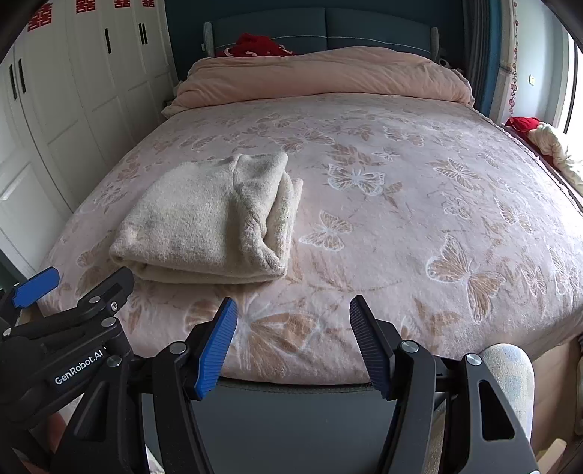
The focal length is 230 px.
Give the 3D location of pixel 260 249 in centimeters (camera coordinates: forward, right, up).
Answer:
(25.0, -3.4, -1.3)

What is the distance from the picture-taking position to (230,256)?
264mm

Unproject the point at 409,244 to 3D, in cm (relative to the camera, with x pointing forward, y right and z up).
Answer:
(30.5, 17.0, -1.1)

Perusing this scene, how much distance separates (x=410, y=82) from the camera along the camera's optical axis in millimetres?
893

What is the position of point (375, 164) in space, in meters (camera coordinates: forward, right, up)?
(0.441, 0.173, 0.149)

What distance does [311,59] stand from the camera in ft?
3.007

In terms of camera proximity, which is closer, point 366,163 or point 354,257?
point 354,257

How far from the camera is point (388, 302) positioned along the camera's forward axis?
252mm

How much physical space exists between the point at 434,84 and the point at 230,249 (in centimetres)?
139.5

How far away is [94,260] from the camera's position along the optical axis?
1.062 ft

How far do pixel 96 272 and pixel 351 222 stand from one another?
18.01 inches

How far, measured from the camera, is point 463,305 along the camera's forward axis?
0.744ft

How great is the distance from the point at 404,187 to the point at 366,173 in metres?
0.080

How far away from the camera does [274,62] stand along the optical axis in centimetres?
89.1

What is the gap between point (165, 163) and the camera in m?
0.516

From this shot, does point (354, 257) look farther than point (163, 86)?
No

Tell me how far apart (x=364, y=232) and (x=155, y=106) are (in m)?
1.819

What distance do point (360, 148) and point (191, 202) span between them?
38.5 centimetres

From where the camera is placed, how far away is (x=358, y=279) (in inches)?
11.23

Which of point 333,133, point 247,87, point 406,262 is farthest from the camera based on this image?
point 247,87

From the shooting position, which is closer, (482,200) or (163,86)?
(482,200)

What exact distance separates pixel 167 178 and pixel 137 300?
0.709 feet

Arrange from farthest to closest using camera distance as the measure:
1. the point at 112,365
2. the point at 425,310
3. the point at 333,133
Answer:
the point at 333,133
the point at 425,310
the point at 112,365
